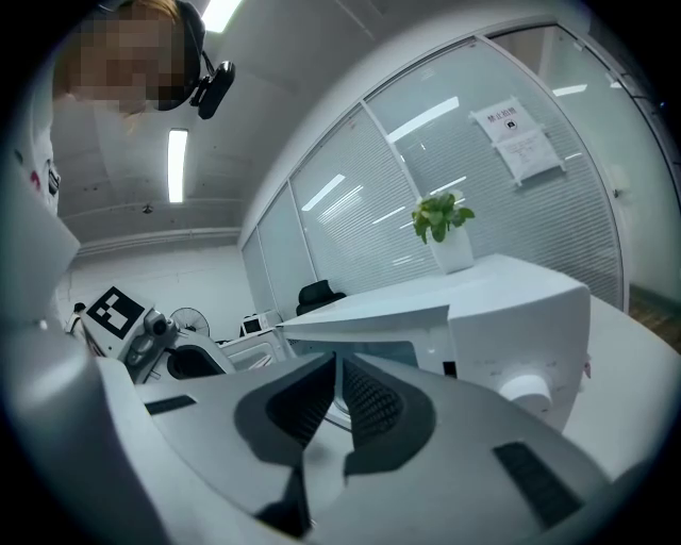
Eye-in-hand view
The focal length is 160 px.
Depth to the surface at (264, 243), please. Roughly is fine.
The range from the camera to the surface at (264, 243) is 2.1m.
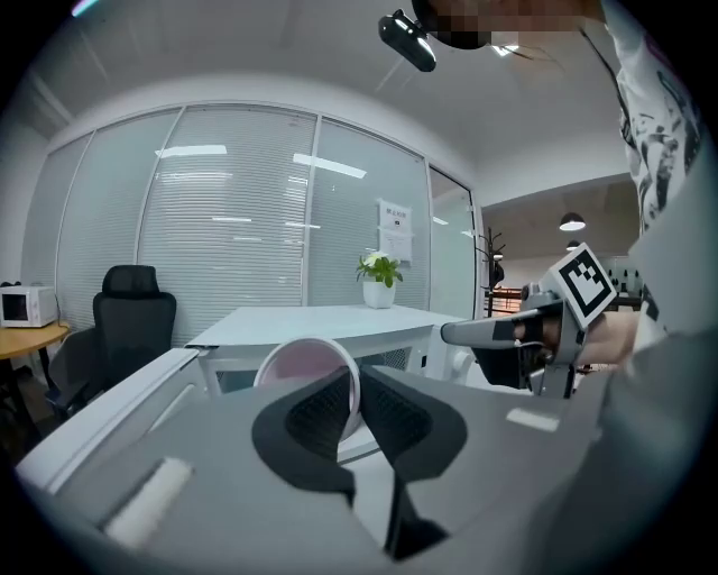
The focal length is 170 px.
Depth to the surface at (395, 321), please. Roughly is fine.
The range from the camera to the surface at (395, 321) is 0.3m.
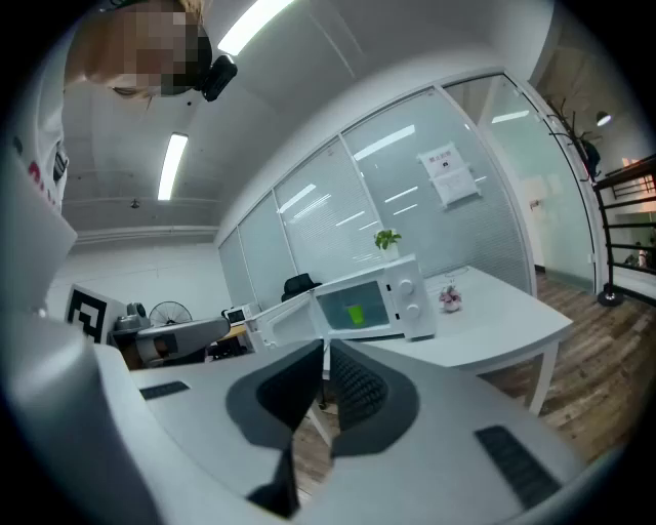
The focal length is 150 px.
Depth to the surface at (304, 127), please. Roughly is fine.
The range from the camera to the surface at (304, 127) is 1.5m.
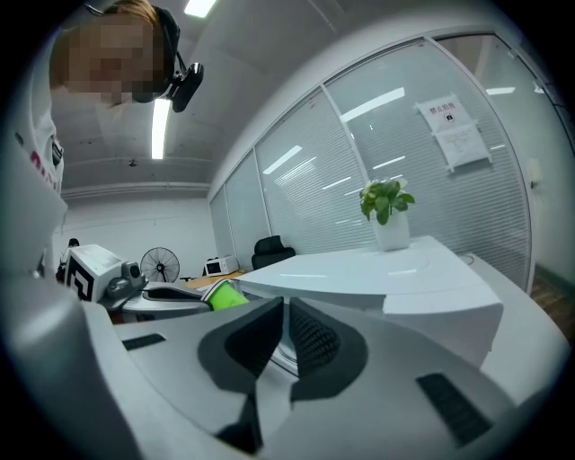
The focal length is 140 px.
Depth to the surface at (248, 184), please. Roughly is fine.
The range from the camera to the surface at (248, 184) is 1.7m.
